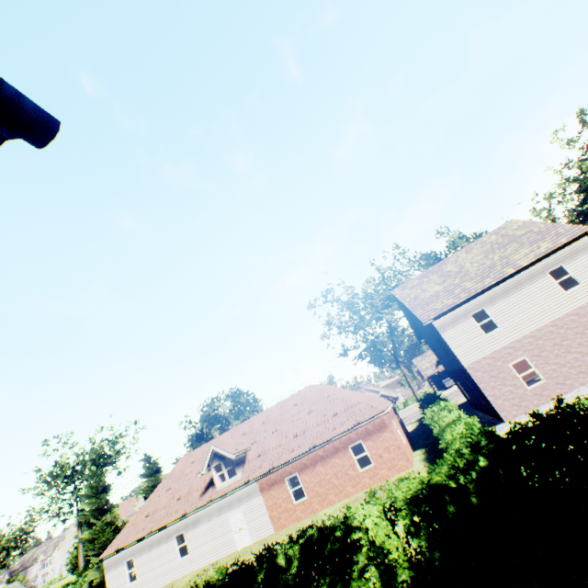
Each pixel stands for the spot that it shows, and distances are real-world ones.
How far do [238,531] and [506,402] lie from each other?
1941 cm

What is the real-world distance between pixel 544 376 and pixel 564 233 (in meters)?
9.12

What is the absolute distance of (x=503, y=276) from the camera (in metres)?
18.6

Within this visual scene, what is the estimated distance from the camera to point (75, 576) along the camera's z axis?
80.4ft

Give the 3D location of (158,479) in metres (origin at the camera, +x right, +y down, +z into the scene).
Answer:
(-15.07, 20.58, 32.69)

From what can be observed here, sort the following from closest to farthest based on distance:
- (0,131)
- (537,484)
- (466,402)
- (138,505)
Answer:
1. (0,131)
2. (537,484)
3. (466,402)
4. (138,505)

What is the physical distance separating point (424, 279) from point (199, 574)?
26197 millimetres

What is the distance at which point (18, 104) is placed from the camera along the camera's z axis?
189 centimetres

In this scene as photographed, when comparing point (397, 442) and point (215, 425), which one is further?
point (215, 425)

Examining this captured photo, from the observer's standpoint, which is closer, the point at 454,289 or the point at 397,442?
the point at 397,442

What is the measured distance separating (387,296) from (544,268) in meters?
18.5

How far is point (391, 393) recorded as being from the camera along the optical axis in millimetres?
59344

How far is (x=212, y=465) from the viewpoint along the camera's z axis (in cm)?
2245

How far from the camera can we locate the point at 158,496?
25.6 m

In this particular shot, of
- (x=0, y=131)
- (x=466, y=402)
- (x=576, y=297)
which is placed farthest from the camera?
(x=466, y=402)

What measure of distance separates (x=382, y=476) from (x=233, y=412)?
23.8 meters

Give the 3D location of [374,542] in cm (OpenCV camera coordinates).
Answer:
(188, 582, 688)

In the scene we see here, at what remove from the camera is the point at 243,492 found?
20.9m

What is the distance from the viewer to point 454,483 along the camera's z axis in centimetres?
654

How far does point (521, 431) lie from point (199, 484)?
24.4 meters

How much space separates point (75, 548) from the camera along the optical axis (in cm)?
5072

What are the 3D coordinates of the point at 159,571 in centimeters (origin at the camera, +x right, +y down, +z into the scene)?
(-986, 2030, 2155)

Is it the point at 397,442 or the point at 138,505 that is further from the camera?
the point at 138,505
